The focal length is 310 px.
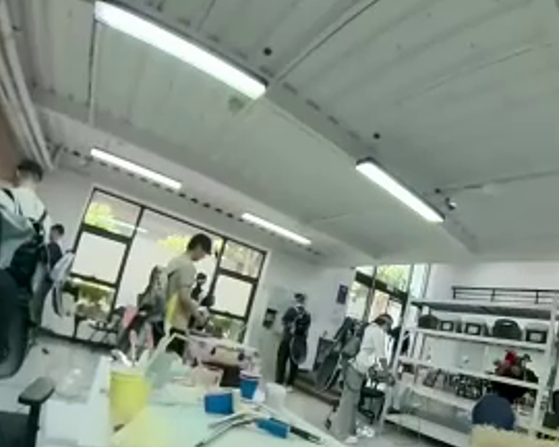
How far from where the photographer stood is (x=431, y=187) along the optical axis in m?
3.198

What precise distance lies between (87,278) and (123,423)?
494.1 centimetres

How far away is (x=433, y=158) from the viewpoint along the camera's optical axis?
108.61 inches

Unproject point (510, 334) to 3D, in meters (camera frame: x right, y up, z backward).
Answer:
(2.518, -1.115, -2.652)

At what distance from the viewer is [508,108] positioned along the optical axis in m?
1.902

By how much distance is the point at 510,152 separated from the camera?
87.94 inches

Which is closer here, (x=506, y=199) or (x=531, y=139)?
(x=531, y=139)

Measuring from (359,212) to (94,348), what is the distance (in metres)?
4.475

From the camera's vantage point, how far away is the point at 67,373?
298.9 centimetres

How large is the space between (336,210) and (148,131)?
8.614 ft

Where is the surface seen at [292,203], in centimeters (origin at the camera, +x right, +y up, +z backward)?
(19.3, 29.6, -475.9)

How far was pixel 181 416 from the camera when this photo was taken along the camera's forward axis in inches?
25.59

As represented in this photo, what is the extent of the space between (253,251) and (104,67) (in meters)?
3.420

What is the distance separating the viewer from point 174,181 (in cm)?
435.8

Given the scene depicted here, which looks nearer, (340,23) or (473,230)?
(340,23)

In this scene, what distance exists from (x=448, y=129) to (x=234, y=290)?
157.70 inches

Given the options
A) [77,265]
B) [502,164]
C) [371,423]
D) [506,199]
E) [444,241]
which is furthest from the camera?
[77,265]

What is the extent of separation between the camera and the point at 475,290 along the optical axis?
455.1 centimetres

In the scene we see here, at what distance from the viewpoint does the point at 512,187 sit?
101.32 inches

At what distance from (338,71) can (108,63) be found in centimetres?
211.0

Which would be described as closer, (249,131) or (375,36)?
(375,36)

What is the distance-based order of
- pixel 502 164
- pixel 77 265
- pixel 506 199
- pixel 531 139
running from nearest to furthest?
pixel 531 139, pixel 502 164, pixel 506 199, pixel 77 265

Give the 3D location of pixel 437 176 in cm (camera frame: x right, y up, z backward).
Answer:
(158.3, 54.6, -299.7)
